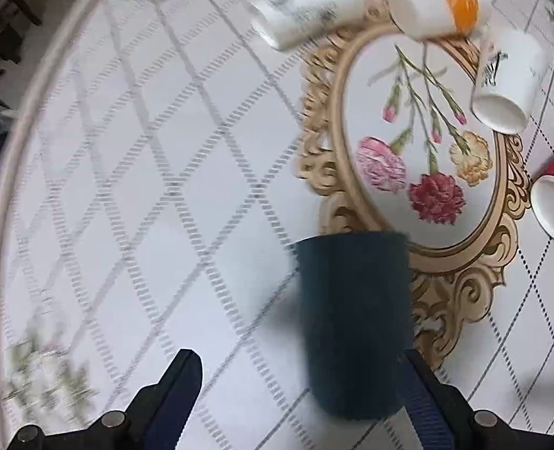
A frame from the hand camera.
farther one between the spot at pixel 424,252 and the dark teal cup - the spot at pixel 424,252
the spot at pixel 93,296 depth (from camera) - 23.5 cm
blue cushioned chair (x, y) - not in the image
